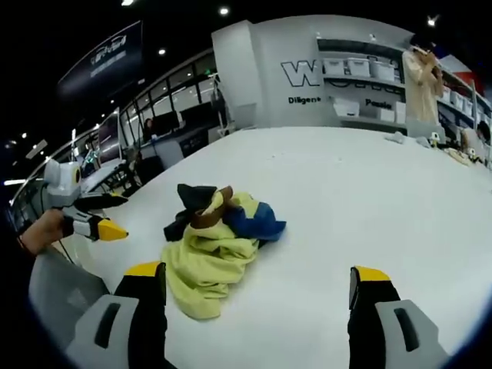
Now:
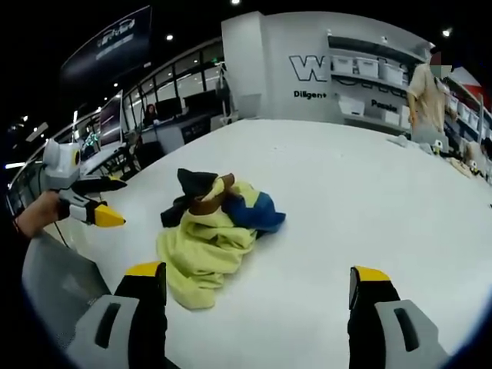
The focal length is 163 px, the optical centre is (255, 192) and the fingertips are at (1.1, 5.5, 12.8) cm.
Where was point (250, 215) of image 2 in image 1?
[251, 225]
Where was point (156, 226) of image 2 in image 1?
[159, 240]
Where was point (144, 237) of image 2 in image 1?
[149, 249]
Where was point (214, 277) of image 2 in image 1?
[219, 287]
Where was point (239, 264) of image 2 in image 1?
[242, 273]
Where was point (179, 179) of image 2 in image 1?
[179, 194]
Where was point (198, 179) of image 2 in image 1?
[198, 193]
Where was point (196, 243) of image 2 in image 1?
[199, 255]
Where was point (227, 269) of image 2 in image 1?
[231, 279]
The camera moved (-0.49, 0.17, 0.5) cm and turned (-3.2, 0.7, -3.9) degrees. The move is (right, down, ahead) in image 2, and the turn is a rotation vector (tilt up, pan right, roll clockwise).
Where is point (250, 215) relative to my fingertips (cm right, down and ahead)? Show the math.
Match in image 1: (251, 225)
Lens distortion: small
Without the rotation = (251, 225) rotated by (3.2, -0.7, 3.9) degrees = (247, 215)
Parallax in x = 247 - 250 = -3 px, too small to triangulate
Depth: about 21.4 cm
Right of the camera = (x - centre x) * depth / focal length = (250 - 255) * 21.4 / 163 = -0.7 cm
Down from the camera = (y - centre y) * depth / focal length = (215 - 192) * 21.4 / 163 = 3.0 cm
From the fingertips = (right, down, depth) - fingertips = (-0.7, 3.0, 21.4) - (1.1, 5.5, 12.8) = (-1.8, -2.5, 8.6) cm
If I closed now, would that point be between the fingertips? no
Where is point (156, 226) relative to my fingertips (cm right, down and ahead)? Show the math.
Match in image 1: (159, 240)
Lens distortion: too large to triangulate
Depth: about 27.5 cm
Right of the camera: about -19.7 cm
Down from the camera: about 6.8 cm
From the fingertips = (right, down, depth) - fingertips = (-19.7, 6.8, 27.5) - (1.1, 5.5, 12.8) = (-20.8, 1.3, 14.7) cm
If I closed now, would that point be between the fingertips? no
